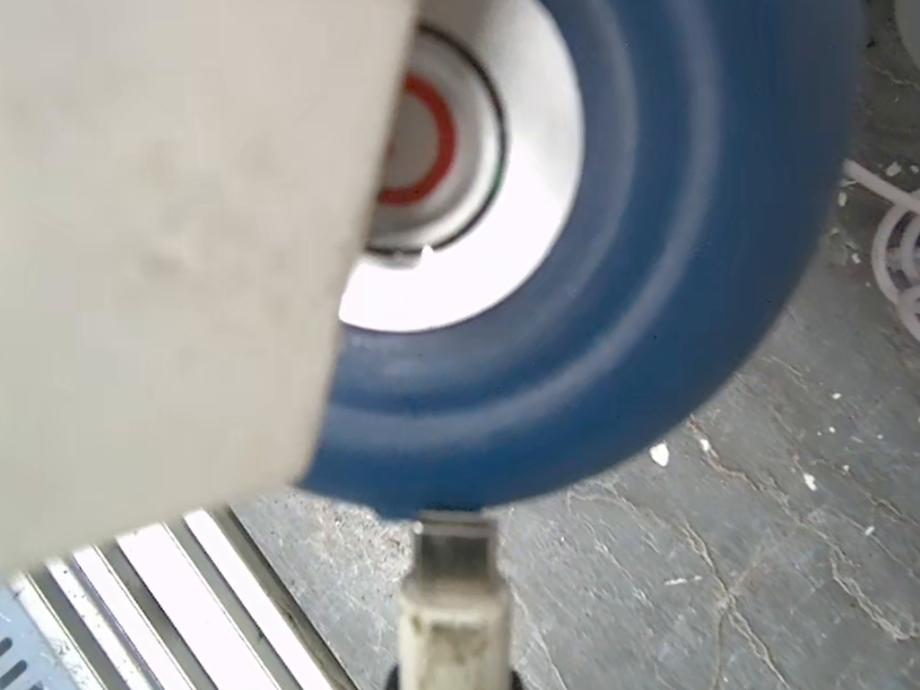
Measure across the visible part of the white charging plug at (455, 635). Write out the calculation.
Actual span ~ 1.1 cm
Edge pixels: (397, 635), (511, 635)
Apparent span = 511 - 397 = 114 px
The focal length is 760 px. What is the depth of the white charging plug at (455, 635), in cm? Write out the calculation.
Distance from the camera = focal length * actual span / apparent span = 760 * 1.1 / 114 = 7.3 cm
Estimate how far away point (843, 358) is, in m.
0.28
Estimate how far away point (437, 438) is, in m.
0.07
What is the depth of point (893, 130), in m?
0.28
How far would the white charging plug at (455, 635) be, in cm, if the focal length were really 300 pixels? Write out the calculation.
Distance from the camera = focal length * actual span / apparent span = 300 * 1.1 / 114 = 2.9 cm
